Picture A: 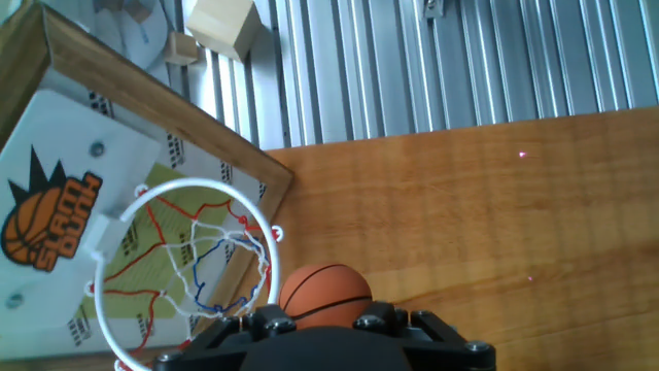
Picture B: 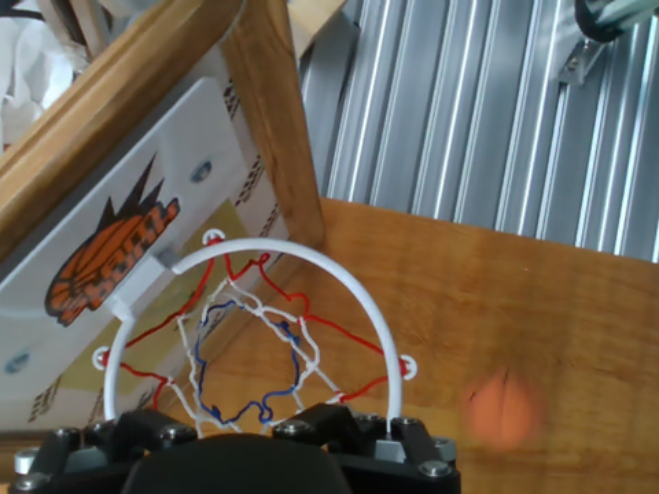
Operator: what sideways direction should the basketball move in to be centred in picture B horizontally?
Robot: left
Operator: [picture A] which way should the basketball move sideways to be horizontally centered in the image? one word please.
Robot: right
